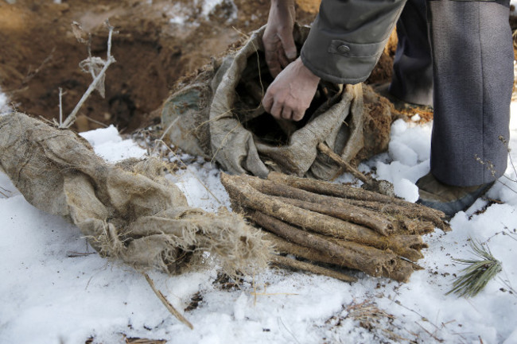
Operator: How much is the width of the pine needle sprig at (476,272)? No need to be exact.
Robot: 7 cm.
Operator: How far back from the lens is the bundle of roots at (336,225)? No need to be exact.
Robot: 90 cm.
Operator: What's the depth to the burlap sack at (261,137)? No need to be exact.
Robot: 127 cm.
